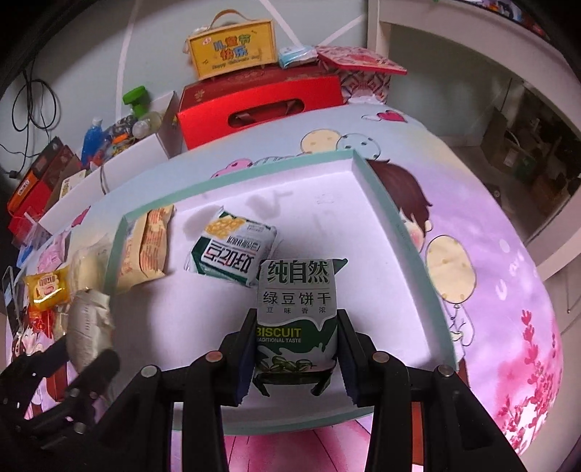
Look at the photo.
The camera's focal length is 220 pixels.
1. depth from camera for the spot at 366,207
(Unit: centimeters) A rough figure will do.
about 21 cm
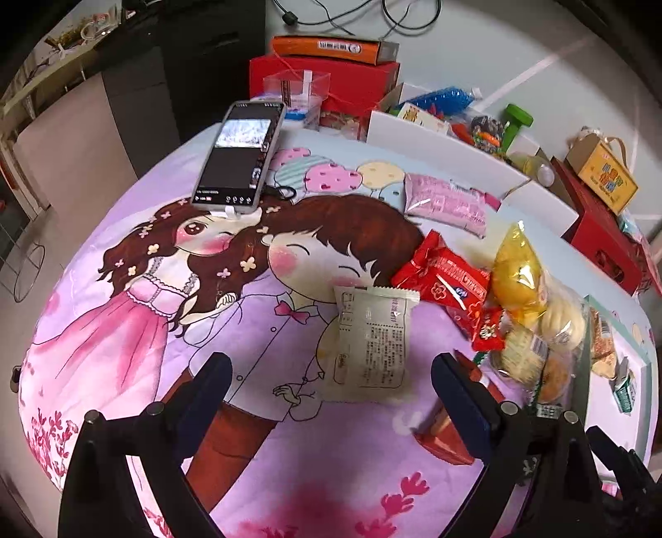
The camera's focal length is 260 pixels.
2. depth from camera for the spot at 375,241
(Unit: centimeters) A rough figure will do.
about 23 cm
